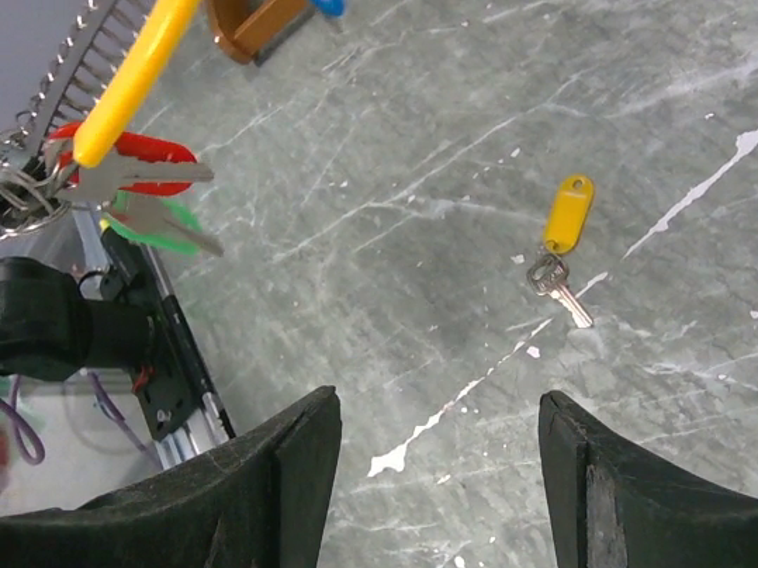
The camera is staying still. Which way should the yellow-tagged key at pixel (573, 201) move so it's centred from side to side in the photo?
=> left
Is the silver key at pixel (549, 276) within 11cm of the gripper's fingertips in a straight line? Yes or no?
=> no
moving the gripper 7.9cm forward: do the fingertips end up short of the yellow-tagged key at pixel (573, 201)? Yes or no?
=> yes
